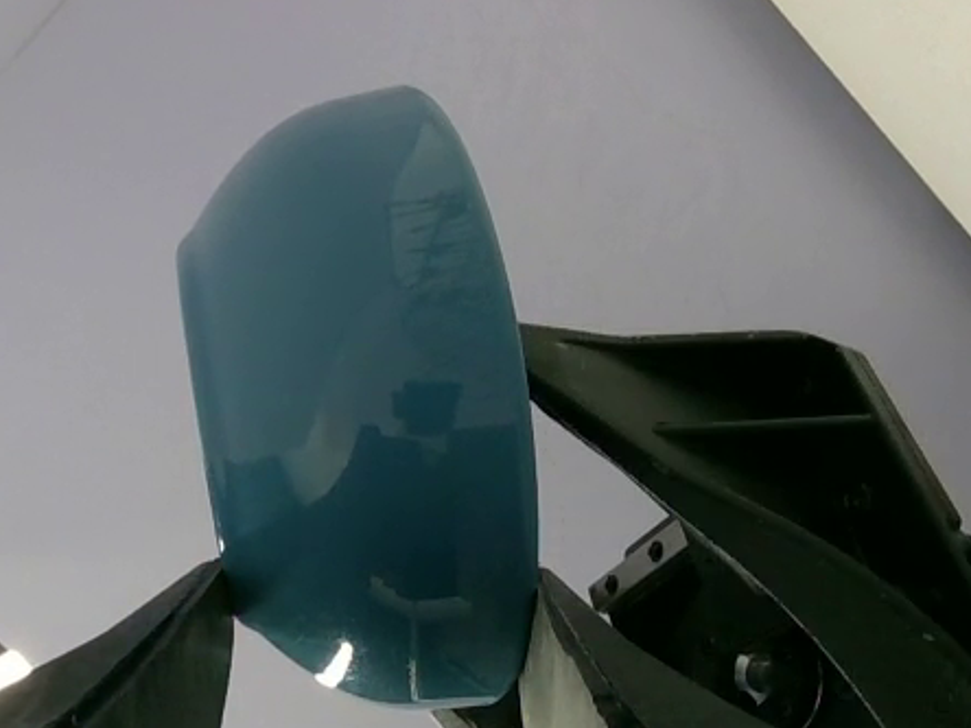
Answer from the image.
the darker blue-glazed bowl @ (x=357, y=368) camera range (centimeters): 11.6
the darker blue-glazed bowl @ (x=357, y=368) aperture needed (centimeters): 4.8
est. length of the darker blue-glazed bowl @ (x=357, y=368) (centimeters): 9.1
